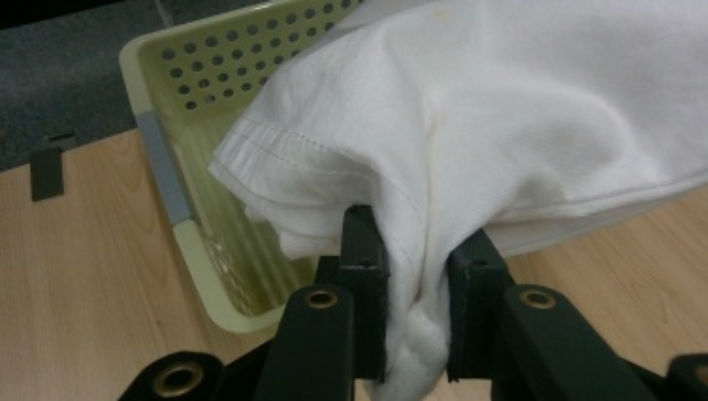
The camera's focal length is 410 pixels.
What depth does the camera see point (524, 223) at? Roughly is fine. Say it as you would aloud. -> Eleven centimetres.
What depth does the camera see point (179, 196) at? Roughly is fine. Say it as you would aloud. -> Twenty-one centimetres.
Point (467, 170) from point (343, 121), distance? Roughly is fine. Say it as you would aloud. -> Three centimetres.
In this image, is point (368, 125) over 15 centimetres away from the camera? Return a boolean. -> False
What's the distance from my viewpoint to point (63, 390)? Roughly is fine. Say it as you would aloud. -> Twenty-four centimetres.
